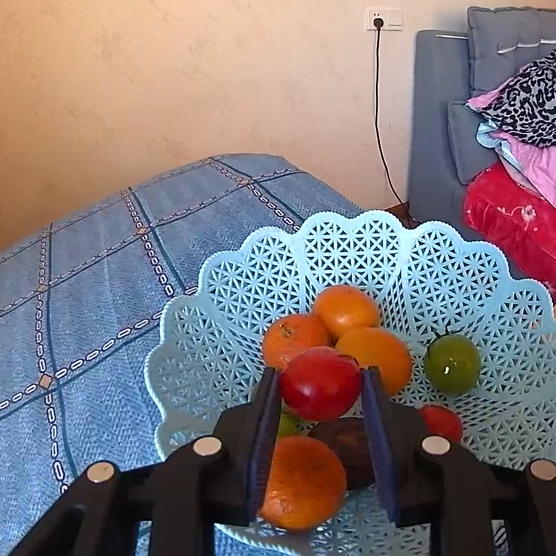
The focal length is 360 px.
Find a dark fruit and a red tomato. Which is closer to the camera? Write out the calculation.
Dark fruit: pixel (346, 436), depth ≈ 15.5 cm
Red tomato: pixel (319, 383), depth ≈ 11.3 cm
Depths: 11.3 < 15.5
Answer: red tomato
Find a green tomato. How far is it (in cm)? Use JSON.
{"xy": [453, 359], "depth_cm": 18.4}
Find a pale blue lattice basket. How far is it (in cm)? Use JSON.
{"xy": [430, 280], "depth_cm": 23.9}
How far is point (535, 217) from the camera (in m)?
1.072
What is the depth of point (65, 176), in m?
0.809
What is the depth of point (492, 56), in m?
1.063
